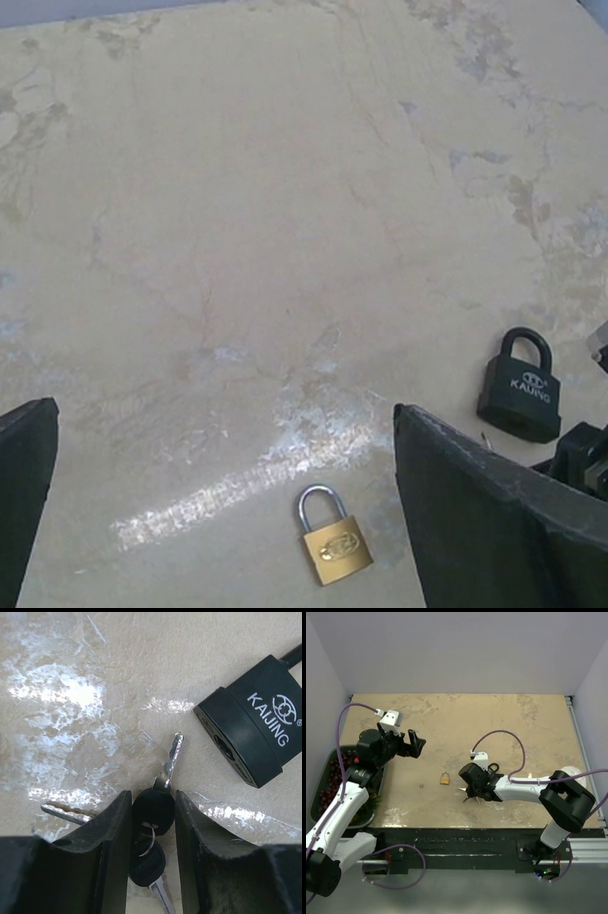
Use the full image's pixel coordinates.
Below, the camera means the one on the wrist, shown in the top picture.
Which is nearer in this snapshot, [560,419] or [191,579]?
[191,579]

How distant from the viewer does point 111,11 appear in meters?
0.548

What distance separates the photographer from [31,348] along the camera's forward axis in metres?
0.380

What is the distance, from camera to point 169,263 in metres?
0.439

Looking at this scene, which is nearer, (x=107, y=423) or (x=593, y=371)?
(x=107, y=423)

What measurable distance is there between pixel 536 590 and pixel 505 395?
1.230 feet

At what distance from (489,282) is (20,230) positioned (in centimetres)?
37.9

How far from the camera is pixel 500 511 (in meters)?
0.088

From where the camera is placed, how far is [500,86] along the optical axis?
650mm

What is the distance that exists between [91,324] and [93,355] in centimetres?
2.4

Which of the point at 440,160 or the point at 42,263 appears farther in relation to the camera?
the point at 440,160

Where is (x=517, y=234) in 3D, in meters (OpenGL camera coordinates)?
(0.191, 0.062, -0.551)

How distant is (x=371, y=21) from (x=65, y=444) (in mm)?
532

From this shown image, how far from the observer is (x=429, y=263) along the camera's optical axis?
0.507 m

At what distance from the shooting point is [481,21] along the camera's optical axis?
2.289ft

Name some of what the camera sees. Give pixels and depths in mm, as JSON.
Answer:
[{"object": "brass padlock", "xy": [333, 534], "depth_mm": 368}, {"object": "black padlock", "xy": [520, 384], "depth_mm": 441}]

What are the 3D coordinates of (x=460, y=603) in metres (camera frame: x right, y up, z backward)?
(0.027, -0.051, -0.102)

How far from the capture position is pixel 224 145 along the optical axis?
0.509 meters
